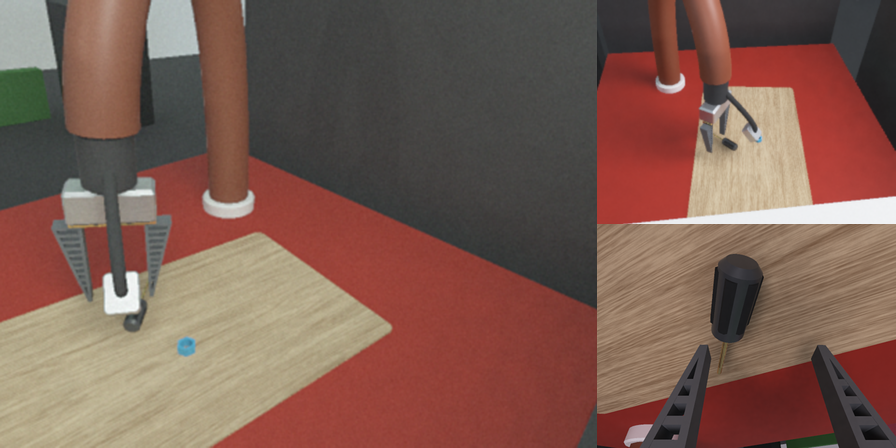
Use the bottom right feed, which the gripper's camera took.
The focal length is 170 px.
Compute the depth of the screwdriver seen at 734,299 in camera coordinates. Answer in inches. approximately 2.8 in
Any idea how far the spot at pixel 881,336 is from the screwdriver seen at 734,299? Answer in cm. approximately 12.0 cm
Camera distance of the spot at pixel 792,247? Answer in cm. approximately 7.7 cm
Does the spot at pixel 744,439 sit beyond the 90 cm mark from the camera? no
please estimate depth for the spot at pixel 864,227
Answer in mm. approximately 72 mm
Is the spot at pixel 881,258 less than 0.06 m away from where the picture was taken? no
